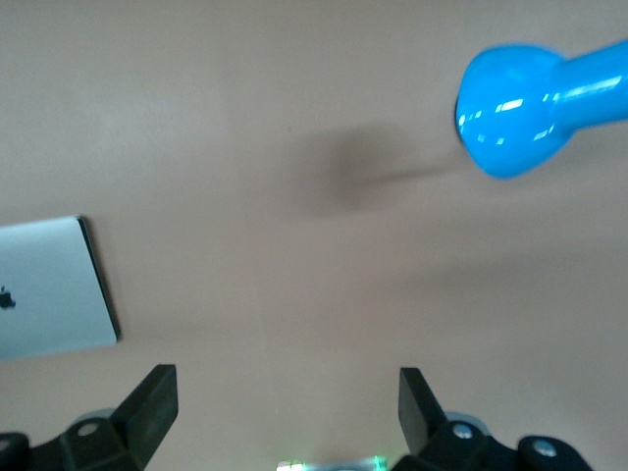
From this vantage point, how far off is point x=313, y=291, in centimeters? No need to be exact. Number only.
60

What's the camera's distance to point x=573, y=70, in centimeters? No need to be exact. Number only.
27

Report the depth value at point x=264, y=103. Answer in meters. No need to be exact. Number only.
0.54

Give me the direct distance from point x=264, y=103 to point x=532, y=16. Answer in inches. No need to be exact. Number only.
15

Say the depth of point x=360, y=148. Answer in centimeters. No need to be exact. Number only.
56

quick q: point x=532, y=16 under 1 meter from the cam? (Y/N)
Y

